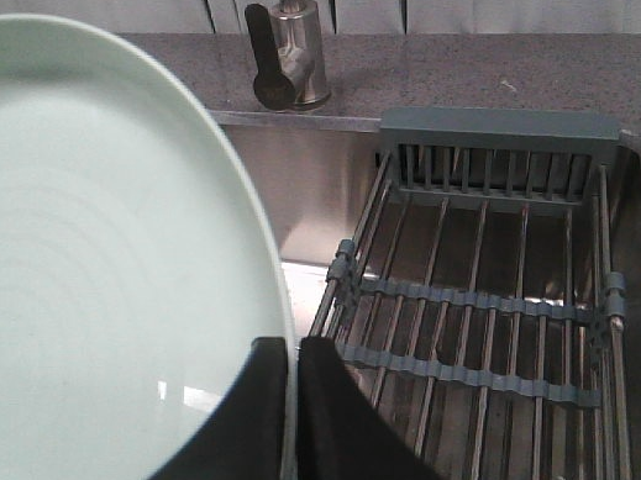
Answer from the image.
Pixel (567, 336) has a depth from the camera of 45.2 centimeters.
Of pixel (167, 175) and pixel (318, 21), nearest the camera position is pixel (167, 175).
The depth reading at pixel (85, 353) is 15.7 centimeters.
